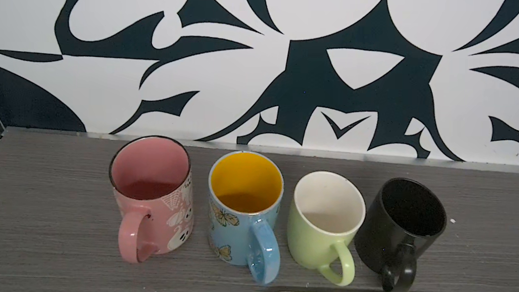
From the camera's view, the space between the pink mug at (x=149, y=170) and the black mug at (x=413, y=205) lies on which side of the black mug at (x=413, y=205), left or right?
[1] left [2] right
1
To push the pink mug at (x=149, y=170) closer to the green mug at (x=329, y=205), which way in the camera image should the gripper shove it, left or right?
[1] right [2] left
1
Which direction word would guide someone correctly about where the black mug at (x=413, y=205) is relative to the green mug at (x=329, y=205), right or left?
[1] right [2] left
1
